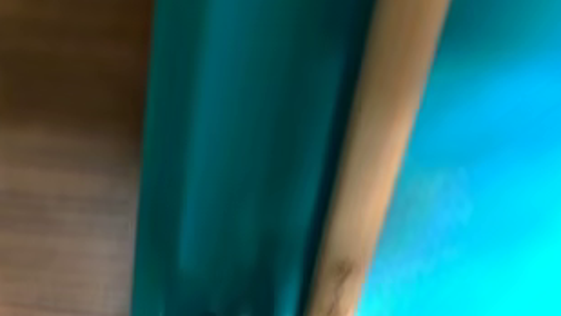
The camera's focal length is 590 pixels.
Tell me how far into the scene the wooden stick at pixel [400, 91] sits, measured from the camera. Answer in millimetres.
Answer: 76 mm.
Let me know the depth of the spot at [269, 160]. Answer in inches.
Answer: 3.3 in.
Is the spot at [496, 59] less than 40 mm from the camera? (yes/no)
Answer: No.
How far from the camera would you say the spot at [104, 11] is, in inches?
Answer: 2.9 in.
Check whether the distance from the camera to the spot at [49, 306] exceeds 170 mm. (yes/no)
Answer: No.
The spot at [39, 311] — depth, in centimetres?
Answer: 10.4 cm.
